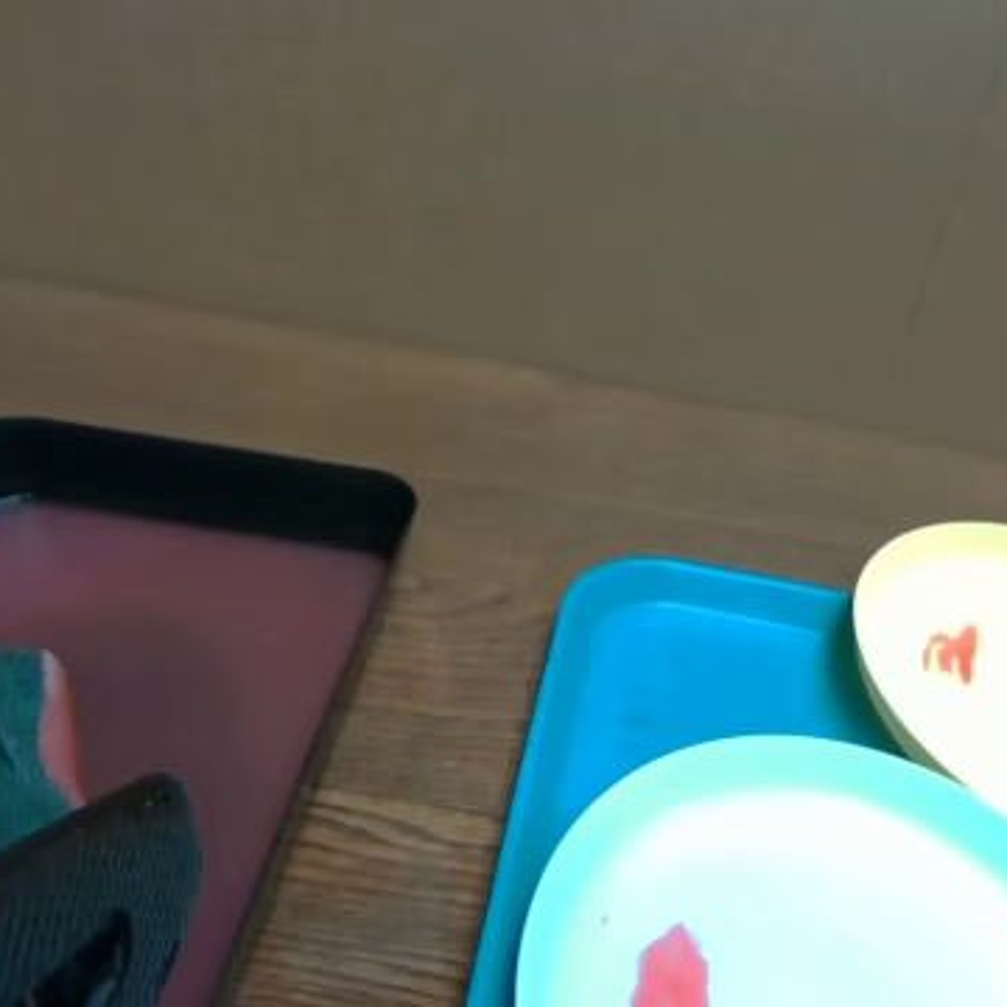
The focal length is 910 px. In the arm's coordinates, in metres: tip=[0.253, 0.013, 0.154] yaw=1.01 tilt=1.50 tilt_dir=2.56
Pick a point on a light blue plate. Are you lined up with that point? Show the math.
Light blue plate: at (804, 896)
Going straight down, the gripper lands: below the picture
Error right in the picture ≈ 0.085 m
Error up in the picture ≈ 0.118 m
Picture right, in the arm's axes = (cos(yaw), sin(yaw)) = (cos(1.01), sin(1.01)) = (0.532, 0.847)
Picture up, in the arm's axes = (-sin(yaw), cos(yaw)) = (-0.847, 0.532)
Move = error right × picture right + error up × picture up = 0.085 × (0.532, 0.847) + 0.118 × (-0.847, 0.532) = (-0.055, 0.135) m
Goal = tip + move = (0.253, 0.013) + (-0.055, 0.135) = (0.198, 0.148) m
Length of the move = √((-0.055)² + 0.135²) = 0.146 m
Lined up (within 0.02 m)? 0.146 ≥ 0.02, so no
